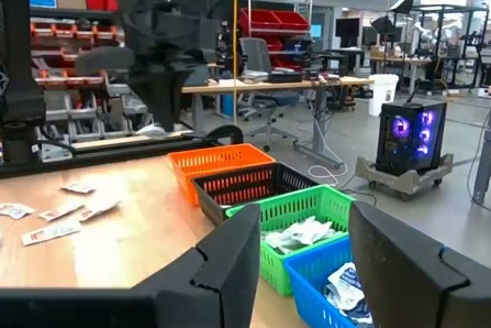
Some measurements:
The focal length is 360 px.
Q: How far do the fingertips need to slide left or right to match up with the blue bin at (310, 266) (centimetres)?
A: Right by 2.7 cm.
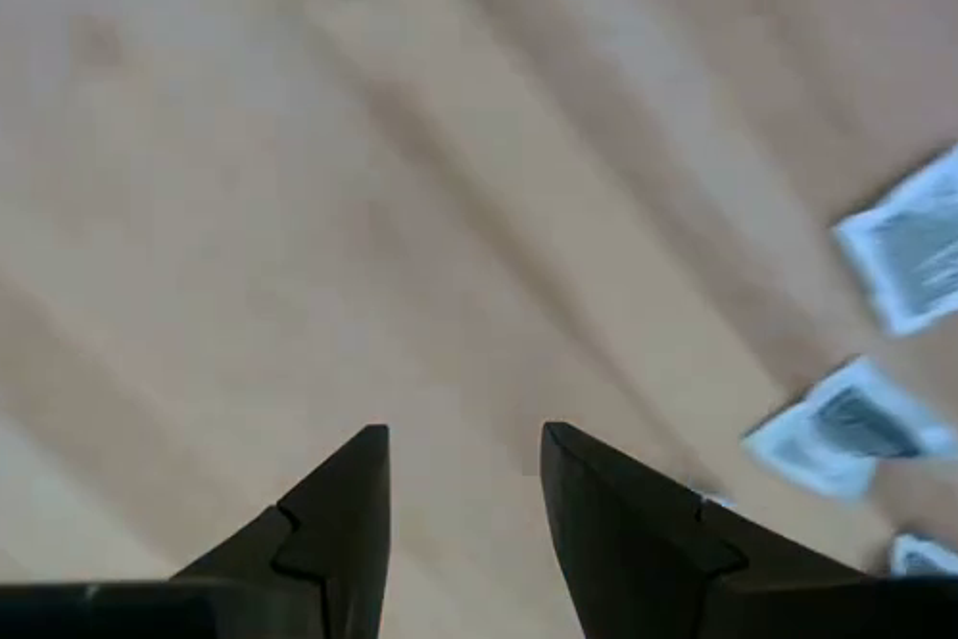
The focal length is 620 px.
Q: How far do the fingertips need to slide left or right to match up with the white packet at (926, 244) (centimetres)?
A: Right by 17.6 cm.
